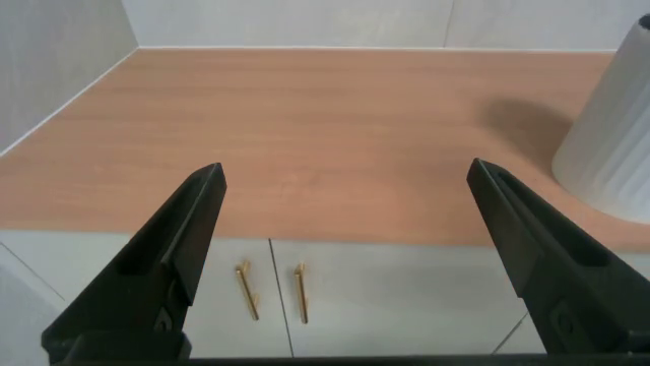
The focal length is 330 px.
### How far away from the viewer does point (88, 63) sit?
Approximately 69.2 centimetres

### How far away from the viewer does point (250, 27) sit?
Approximately 79.0 centimetres

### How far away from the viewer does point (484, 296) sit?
Approximately 47.4 centimetres

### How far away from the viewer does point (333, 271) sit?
Approximately 43.7 centimetres

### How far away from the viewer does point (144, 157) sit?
Approximately 50.2 centimetres

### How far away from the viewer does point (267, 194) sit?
Approximately 43.8 centimetres

